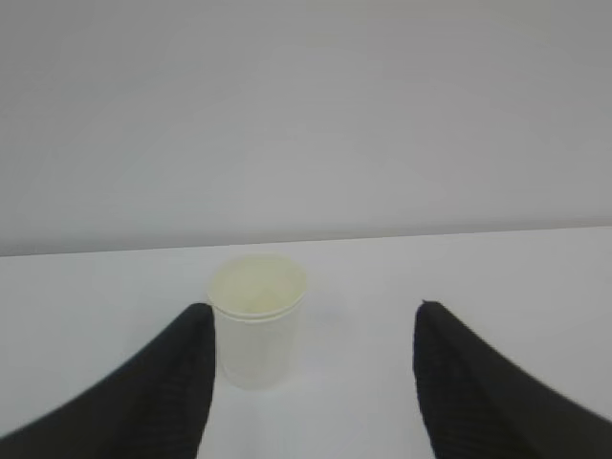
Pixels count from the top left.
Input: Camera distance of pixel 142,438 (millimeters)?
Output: 73 millimeters
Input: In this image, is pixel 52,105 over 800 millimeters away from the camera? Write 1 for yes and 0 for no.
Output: 0
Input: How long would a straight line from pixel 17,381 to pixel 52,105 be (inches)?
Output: 9.3 inches
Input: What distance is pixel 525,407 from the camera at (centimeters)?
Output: 7.1 centimeters
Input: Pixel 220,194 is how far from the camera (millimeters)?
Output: 510 millimeters
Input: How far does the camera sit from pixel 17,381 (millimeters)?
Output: 353 millimeters
